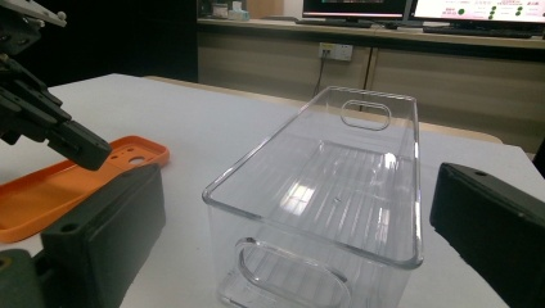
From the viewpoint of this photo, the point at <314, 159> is 13in away.
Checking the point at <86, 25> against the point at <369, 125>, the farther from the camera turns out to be the point at <86, 25>.
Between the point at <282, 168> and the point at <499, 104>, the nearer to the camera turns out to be the point at <282, 168>.
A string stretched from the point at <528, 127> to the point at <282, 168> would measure 62in.
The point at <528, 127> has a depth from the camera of 50in.
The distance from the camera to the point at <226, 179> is 6in.
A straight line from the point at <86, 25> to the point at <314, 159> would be 53in long.
